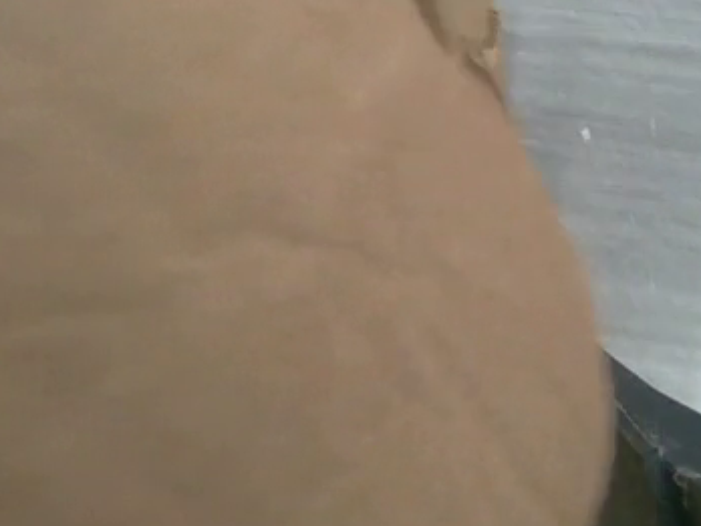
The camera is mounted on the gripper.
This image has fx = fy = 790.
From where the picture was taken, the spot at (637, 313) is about 10.2 inches away.
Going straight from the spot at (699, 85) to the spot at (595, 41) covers 1.5 inches.
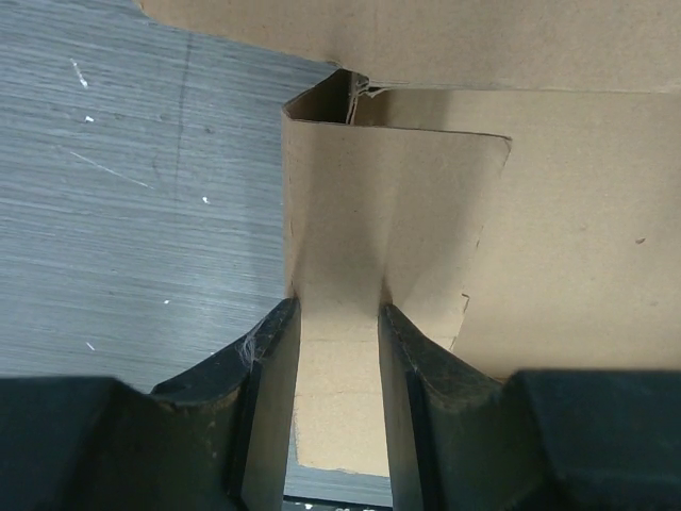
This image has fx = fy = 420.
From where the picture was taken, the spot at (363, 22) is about 3.9 inches away.
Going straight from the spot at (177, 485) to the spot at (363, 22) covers 3.9 inches.
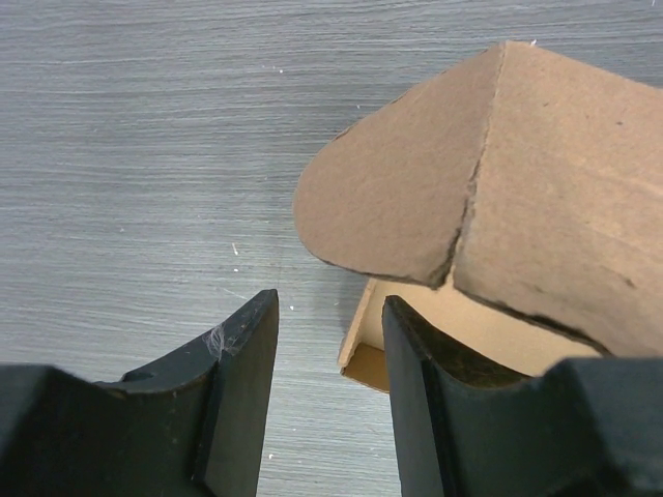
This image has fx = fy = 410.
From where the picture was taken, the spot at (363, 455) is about 13.4 inches away.
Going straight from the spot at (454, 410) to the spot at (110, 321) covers 14.4 inches.
